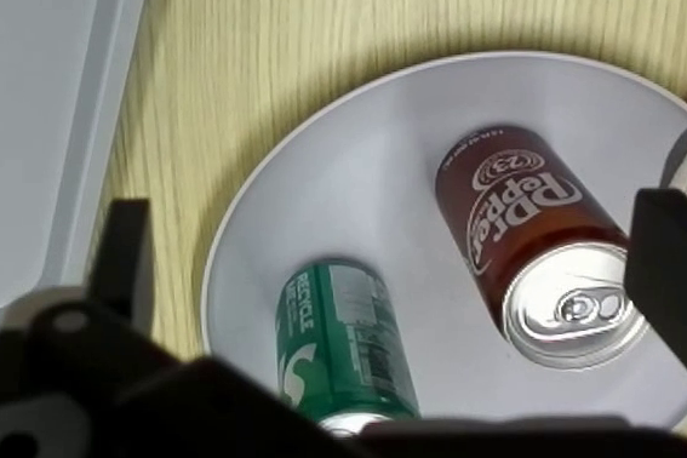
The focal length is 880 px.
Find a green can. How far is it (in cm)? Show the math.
Position in the image: (339, 335)
Edge pixels: (276, 363), (398, 331)
Span in pixels = √((398 − 276)² + (363 − 331)²) = 126 px
True span ≈ 5.4 cm
Depth = focal length × true span ÷ span in pixels = 880 × 5.4 ÷ 126 = 37.7 cm
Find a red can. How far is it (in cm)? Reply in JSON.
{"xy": [525, 236], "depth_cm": 31.5}
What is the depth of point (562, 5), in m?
0.377
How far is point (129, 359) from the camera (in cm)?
10.5
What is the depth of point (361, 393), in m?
0.338
